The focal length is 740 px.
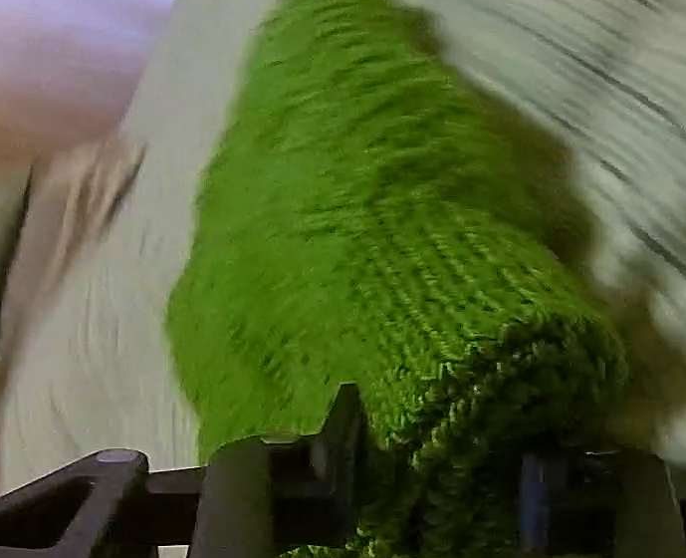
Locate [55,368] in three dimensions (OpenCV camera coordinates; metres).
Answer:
(-0.324, 0.102, 0.786)

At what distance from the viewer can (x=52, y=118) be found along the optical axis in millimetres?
1942

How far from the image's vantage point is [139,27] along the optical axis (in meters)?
1.853

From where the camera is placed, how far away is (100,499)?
84mm

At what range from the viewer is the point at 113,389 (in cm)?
68.0

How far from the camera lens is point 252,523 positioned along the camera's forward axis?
8.2cm

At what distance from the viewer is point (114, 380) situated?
2.243 feet

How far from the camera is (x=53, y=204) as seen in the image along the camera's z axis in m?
1.089

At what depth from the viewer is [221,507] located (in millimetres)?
84

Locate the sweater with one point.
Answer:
(381, 239)
